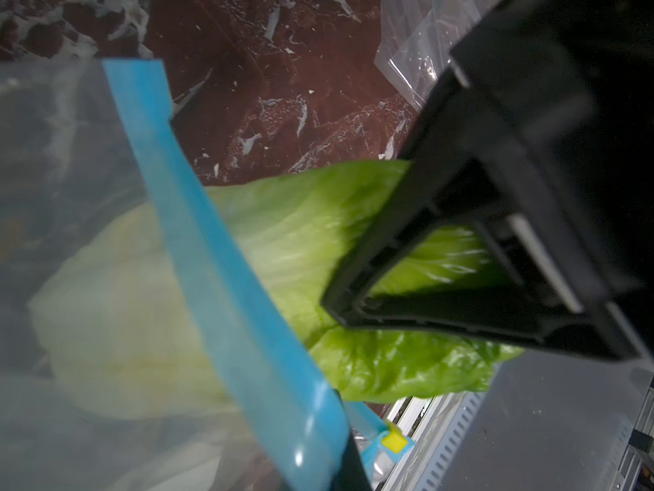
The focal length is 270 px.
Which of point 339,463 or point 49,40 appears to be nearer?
point 339,463

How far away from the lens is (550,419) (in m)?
0.442

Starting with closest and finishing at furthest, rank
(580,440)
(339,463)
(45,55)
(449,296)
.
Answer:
(339,463)
(449,296)
(45,55)
(580,440)

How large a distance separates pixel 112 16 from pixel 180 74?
0.060m

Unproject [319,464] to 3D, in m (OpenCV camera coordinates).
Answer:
(-0.002, 0.047, 0.064)

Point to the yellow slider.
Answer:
(393, 442)

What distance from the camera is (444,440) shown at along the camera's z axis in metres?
0.364

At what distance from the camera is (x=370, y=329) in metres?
0.099

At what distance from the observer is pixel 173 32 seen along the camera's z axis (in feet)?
0.771

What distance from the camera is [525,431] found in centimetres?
42.0

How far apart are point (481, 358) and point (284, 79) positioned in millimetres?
278

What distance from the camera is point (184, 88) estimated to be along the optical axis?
240mm

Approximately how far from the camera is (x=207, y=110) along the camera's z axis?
247 mm

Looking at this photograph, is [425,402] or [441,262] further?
[425,402]

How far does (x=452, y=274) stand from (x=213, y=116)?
24.8cm

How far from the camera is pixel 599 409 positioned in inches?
19.37

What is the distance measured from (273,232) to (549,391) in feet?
1.833

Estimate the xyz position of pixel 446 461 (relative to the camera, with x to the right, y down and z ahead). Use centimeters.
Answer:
(15.7, 26.7, 36.6)
